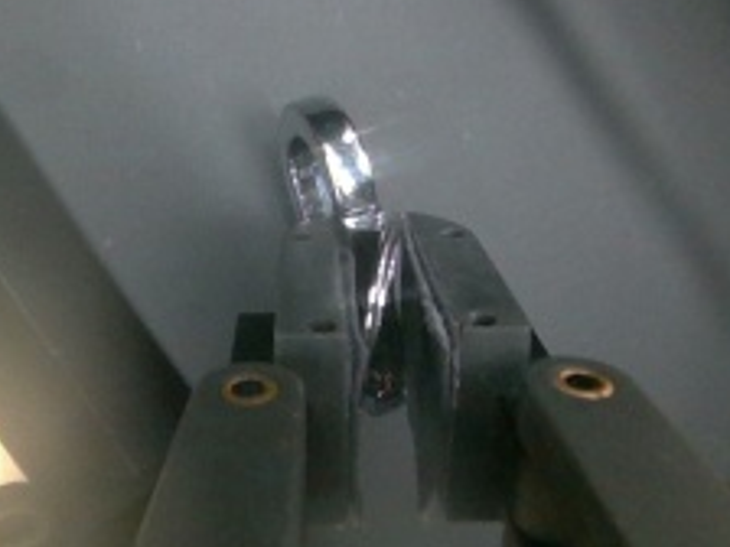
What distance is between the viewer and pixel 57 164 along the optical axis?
117 mm

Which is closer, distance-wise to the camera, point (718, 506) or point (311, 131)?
point (718, 506)

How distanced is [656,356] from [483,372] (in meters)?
0.075

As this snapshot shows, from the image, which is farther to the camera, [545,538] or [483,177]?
[483,177]

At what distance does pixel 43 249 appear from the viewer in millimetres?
118

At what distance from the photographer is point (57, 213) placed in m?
0.118

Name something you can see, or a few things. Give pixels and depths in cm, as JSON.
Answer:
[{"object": "shiny metal utensil", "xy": [337, 177], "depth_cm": 9.9}]

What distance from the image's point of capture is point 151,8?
116mm

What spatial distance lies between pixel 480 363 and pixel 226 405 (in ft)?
0.092

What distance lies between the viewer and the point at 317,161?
106mm

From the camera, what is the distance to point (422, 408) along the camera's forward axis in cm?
9.1

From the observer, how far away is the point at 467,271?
0.297 feet

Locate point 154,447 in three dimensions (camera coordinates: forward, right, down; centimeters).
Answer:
(12.7, -3.8, 3.1)

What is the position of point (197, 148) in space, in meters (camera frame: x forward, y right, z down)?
(0.121, -0.029, -0.022)

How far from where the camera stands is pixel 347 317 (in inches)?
3.28

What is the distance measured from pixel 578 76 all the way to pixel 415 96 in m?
0.030

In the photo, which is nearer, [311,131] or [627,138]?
[311,131]
